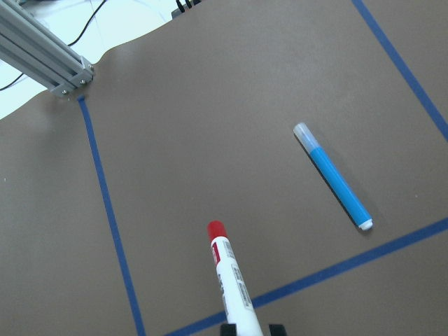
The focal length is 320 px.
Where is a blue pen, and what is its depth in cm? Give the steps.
Location: (361, 217)
Edges: (296, 125), (369, 228)
Size in pixels = √((369 - 296)² + (228 - 125)²) = 126 px
True size ≈ 13.6 cm
Distance from the camera = focal length · true size / size in pixels = 320 · 13.6 / 126 = 34.5 cm
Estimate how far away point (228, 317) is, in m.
0.180
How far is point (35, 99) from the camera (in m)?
0.524
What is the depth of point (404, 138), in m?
0.348
